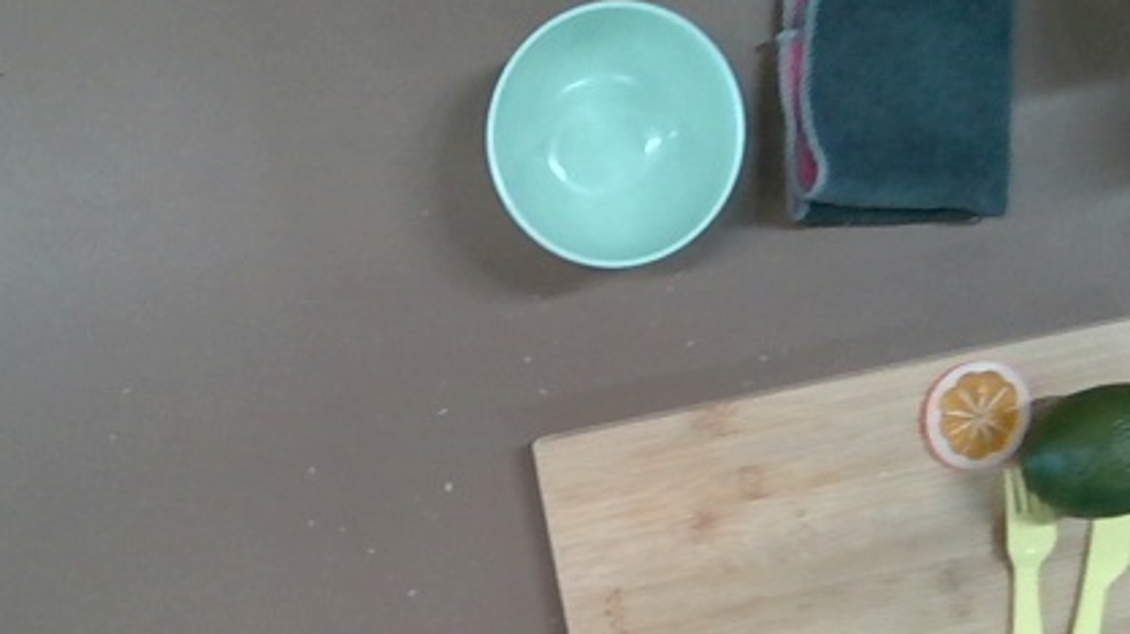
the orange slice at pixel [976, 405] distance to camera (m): 0.547
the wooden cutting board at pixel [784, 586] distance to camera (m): 0.567
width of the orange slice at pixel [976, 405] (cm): 5.6
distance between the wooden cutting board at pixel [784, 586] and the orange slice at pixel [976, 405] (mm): 138
